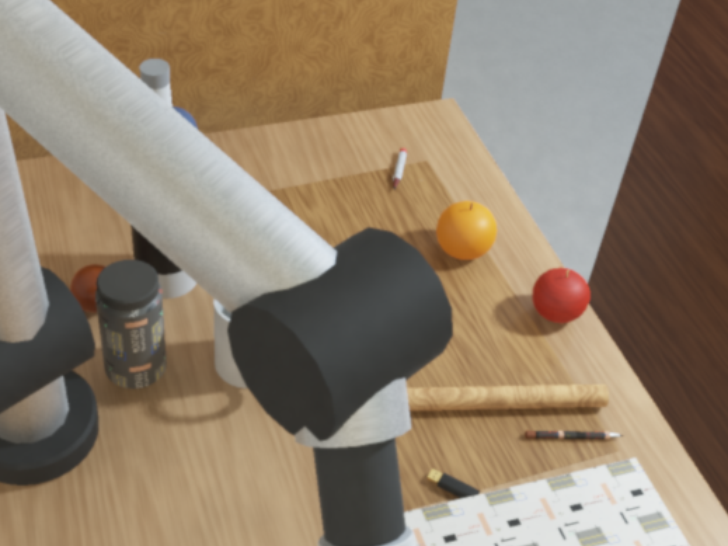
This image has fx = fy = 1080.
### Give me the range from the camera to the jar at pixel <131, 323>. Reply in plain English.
Approximately 109.3 cm.

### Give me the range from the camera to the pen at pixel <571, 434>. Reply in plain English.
Approximately 117.3 cm.

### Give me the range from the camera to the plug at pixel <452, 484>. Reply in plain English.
Approximately 111.0 cm.

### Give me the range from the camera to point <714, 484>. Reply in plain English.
Approximately 177.9 cm.

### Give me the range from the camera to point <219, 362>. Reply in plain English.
Approximately 118.0 cm.

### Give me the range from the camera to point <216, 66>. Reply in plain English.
Approximately 149.9 cm.

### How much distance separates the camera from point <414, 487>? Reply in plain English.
Point <414, 487> sits about 111.5 cm away.

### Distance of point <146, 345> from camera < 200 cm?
yes

